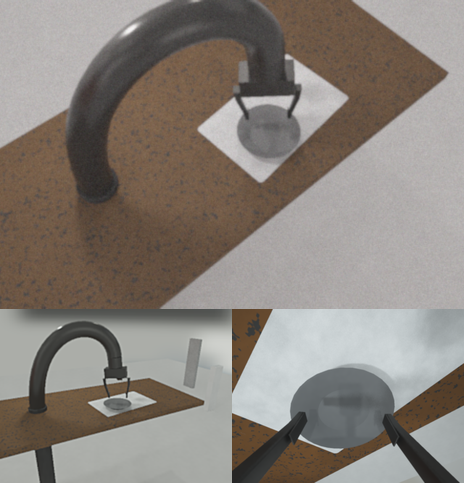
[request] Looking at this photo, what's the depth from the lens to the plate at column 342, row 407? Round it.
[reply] 5 inches, roughly.
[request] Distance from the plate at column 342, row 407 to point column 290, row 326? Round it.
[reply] They're about 4 inches apart.
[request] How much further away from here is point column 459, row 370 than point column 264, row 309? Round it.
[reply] Around 2 inches deeper.
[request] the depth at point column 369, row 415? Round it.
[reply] 6 inches from the camera.
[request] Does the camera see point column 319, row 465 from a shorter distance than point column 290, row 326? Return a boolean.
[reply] false
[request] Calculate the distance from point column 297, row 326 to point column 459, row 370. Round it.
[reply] Looks like 9 inches.
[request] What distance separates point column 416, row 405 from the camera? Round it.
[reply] 6 inches, roughly.
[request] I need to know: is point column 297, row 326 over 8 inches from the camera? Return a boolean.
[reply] false
